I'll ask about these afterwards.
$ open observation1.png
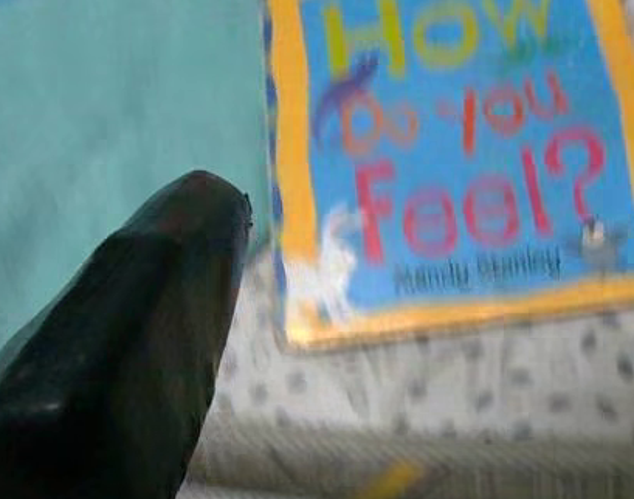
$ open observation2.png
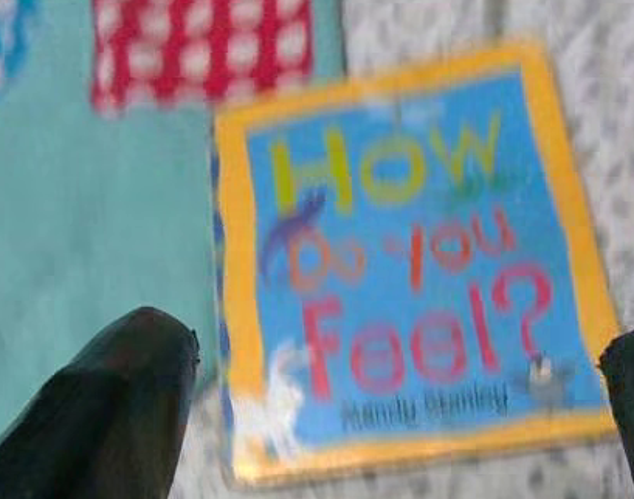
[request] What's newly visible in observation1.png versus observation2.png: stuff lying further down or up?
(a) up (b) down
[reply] (b) down
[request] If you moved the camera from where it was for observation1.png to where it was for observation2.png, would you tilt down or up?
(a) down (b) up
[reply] (b) up
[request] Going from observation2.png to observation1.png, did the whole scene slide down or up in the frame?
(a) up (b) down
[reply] (a) up
